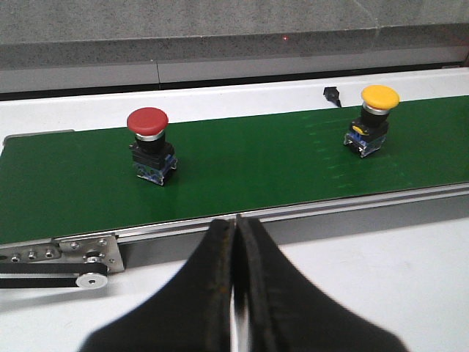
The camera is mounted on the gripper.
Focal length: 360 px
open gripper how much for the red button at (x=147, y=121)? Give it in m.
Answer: About 0.037 meters across.
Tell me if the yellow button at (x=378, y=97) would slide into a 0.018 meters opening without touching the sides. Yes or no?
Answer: No.
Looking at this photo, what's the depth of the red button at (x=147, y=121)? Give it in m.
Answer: Maybe 0.329 meters.
